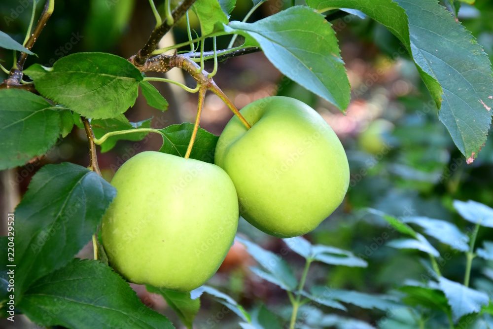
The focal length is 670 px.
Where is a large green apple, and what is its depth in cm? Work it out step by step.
Pixel: (170, 220)
Edge pixels: (137, 282), (200, 161)
Span in the image = √((200 − 137)² + (282 − 161)²) = 136 px
Real span ≈ 6.9 cm
Depth = focal length × real span / span in the image = 670 × 6.9 / 136 = 34.0 cm
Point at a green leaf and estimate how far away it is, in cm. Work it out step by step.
Pixel: (57, 219)
Edge pixels: (16, 295), (88, 169)
Span in the image = √((88 − 16)² + (295 − 169)²) = 145 px
Real span ≈ 6.9 cm
Depth = focal length × real span / span in the image = 670 × 6.9 / 145 = 31.9 cm
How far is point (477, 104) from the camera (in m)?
0.354
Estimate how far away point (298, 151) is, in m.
0.353
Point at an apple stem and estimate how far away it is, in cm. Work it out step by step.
Pixel: (196, 118)
Edge pixels: (188, 158), (204, 85)
Span in the image = √((204 − 188)² + (158 − 85)²) = 75 px
Real span ≈ 3.9 cm
Depth = focal length × real span / span in the image = 670 × 3.9 / 75 = 34.8 cm
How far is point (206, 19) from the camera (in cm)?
36.4
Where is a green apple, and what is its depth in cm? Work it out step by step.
Pixel: (283, 165)
Edge pixels: (252, 102), (315, 227)
Span in the image = √((315 − 252)² + (227 − 102)²) = 140 px
Real span ≈ 7.5 cm
Depth = focal length × real span / span in the image = 670 × 7.5 / 140 = 35.9 cm
